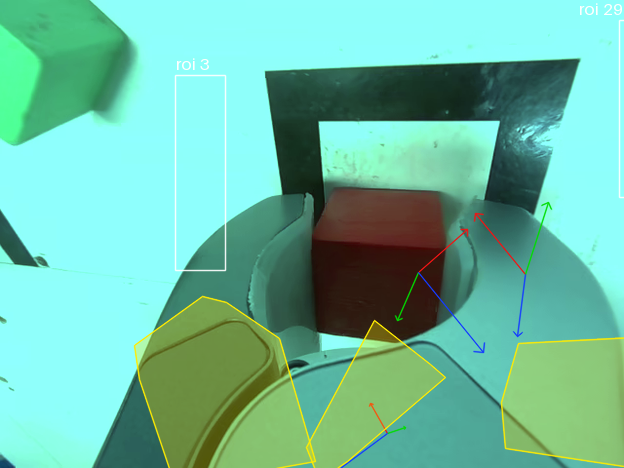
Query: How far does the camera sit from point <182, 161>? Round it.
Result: 16 centimetres
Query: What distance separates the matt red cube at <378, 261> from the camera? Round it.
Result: 11 centimetres
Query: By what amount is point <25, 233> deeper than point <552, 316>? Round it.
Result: 15 centimetres
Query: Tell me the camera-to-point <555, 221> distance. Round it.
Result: 14 centimetres
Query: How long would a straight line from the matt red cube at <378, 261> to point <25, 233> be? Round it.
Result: 21 centimetres
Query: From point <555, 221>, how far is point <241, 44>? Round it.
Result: 13 centimetres
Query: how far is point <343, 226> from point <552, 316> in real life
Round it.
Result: 7 centimetres
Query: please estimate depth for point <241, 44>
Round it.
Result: 13 centimetres
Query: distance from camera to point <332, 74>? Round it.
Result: 13 centimetres
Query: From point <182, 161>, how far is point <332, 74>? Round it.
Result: 8 centimetres
